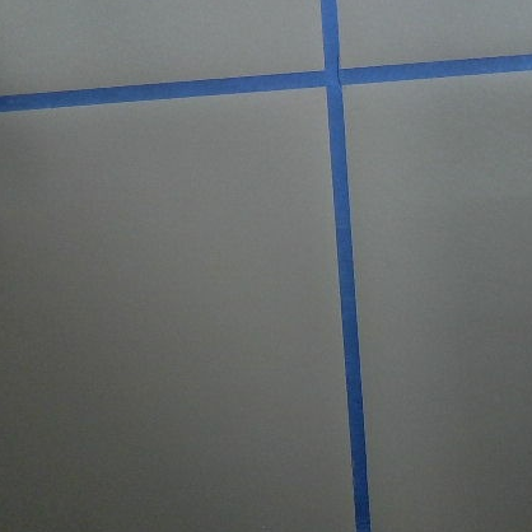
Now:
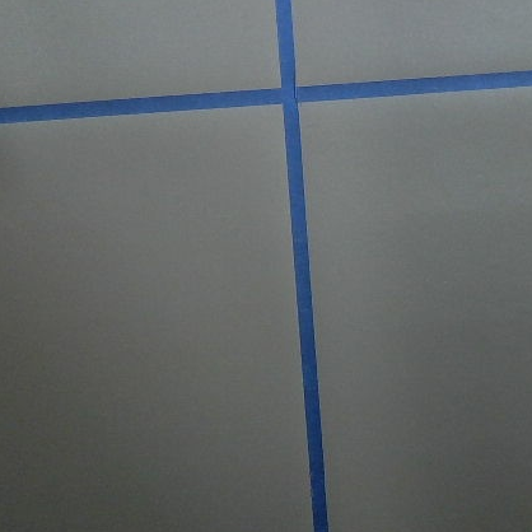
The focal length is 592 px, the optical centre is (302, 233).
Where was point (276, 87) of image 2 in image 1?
[320, 69]
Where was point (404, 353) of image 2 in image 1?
[449, 343]
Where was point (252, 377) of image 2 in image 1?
[294, 366]
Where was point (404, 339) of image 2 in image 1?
[449, 328]
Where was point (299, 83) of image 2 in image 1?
[343, 65]
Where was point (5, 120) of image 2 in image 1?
[46, 105]
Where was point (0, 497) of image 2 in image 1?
[42, 483]
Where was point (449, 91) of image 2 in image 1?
[499, 72]
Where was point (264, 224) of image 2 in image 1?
[306, 210]
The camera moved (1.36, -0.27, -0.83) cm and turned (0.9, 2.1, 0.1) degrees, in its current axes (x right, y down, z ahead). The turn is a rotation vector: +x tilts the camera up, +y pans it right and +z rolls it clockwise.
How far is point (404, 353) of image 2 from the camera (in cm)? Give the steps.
In image 1: (449, 343)
Lens distortion: small
Without the rotation = (449, 343) rotated by (-0.9, -2.1, -0.1) degrees = (427, 351)
Parallax in x = 427 - 404 = 23 px
Pixels from centre = 427 - 302 = 125 px
Depth = (focal length * move right - pixels from centre * move ahead) / parallax = (592 * 1.36 - 125 * (-0.83)) / 23 = (805.12 - (-103.75)) / 23 = 908.87 / 23 = 39.5 cm
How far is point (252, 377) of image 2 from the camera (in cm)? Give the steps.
In image 1: (294, 366)
Lens distortion: small
Without the rotation = (294, 366) rotated by (-0.9, -2.1, -0.1) degrees = (272, 376)
Parallax in x = 272 - 252 = 20 px
Pixels from centre = 272 - 302 = -30 px
Depth = (focal length * move right - pixels from centre * move ahead) / parallax = (592 * 1.36 - (-30) * (-0.83)) / 20 = (805.12 - 24.9) / 20 = 780.22 / 20 = 39.0 cm
